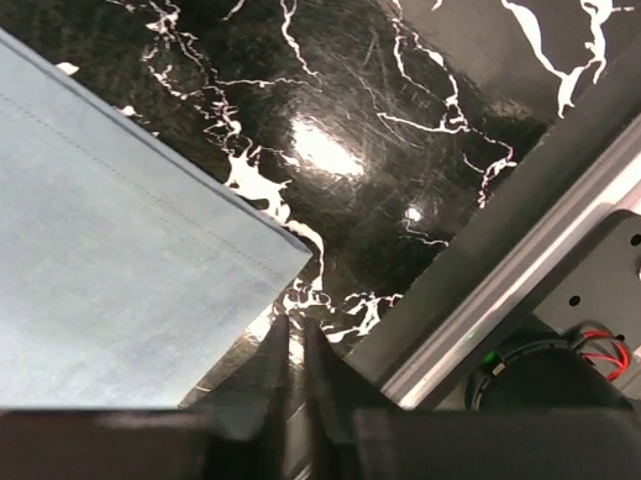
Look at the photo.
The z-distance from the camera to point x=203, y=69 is 19.3 centimeters.
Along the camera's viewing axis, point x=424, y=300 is 24.5 centimeters out.
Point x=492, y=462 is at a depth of 3.2 centimeters.
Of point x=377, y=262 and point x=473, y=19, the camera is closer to point x=473, y=19.
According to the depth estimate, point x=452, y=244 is 23.6 centimeters from the camera.
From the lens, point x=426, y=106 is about 21.1 centimeters away.
